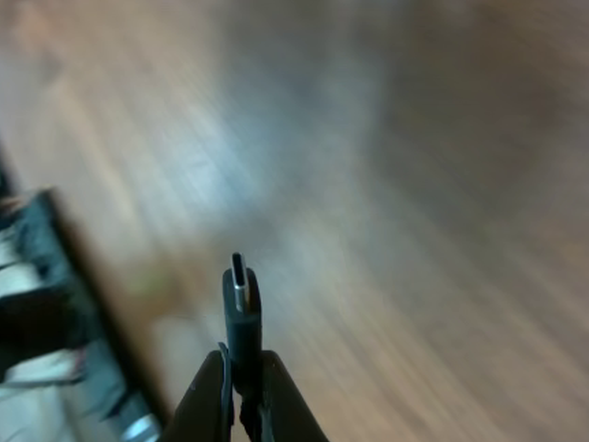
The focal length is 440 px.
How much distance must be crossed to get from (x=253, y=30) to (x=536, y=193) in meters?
0.187

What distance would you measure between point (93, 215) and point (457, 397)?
1.131ft

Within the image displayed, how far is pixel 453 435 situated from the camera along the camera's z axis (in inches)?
9.03

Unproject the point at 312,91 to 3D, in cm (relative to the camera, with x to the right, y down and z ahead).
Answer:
(1.0, -7.5, 25.8)

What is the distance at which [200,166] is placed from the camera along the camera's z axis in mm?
318

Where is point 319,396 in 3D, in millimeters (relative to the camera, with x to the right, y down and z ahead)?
(14, 106, 273)

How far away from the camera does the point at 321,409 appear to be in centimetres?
27.3

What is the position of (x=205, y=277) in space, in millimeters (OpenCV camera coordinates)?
(-66, 41, 325)

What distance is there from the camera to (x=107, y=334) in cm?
38.7

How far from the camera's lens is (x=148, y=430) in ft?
1.154

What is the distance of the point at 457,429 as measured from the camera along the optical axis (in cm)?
22.8

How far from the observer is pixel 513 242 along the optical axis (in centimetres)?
20.7

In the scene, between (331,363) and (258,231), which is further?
(258,231)

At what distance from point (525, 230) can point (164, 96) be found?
26.1 cm

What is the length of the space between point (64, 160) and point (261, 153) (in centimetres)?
27.0

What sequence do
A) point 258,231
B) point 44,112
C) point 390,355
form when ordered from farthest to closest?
point 44,112 → point 258,231 → point 390,355

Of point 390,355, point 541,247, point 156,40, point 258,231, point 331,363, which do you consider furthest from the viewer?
point 156,40

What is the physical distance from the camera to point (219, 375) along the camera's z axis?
0.079 m

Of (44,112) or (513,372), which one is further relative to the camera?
(44,112)

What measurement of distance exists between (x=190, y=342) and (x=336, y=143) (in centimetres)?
19.5

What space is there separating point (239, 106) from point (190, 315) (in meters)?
0.163

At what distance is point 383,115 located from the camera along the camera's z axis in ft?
0.771

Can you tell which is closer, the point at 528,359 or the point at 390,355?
the point at 528,359
